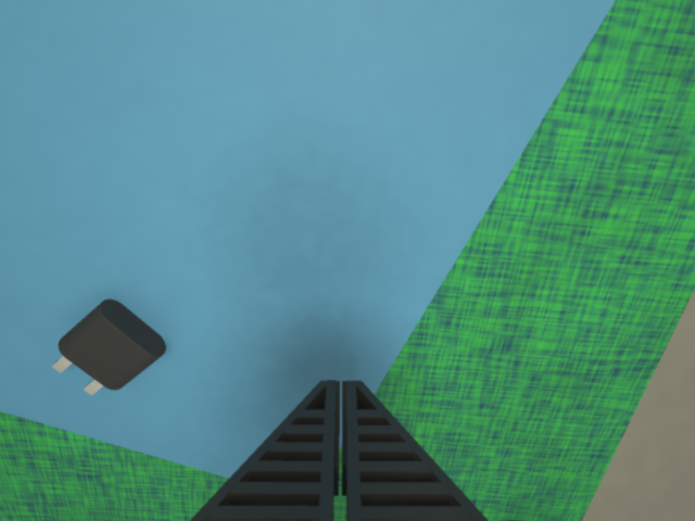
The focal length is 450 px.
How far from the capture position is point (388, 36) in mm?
201

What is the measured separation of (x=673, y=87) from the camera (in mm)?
212

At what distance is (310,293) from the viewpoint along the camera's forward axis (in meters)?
0.256

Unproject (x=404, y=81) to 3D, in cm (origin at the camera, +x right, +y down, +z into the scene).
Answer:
(2.6, -8.3, 20.9)

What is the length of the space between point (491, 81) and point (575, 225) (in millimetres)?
90

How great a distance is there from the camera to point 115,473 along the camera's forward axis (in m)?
0.317

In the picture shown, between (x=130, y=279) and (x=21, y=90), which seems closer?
(x=21, y=90)

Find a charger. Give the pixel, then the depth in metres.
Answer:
[110, 346], 0.248 metres

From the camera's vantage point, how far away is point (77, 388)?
0.930 feet

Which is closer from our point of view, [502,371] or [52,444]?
[502,371]

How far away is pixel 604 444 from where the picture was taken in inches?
12.20

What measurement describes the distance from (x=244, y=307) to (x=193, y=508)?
18.1 centimetres

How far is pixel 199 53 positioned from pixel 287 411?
0.214 metres

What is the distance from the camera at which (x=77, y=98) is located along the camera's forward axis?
8.29 inches

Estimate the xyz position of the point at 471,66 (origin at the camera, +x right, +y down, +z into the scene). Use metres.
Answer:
(0.057, -0.089, 0.207)

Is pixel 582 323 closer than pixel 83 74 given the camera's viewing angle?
No

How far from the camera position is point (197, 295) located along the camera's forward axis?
0.256m

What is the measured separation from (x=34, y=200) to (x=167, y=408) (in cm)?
14.7
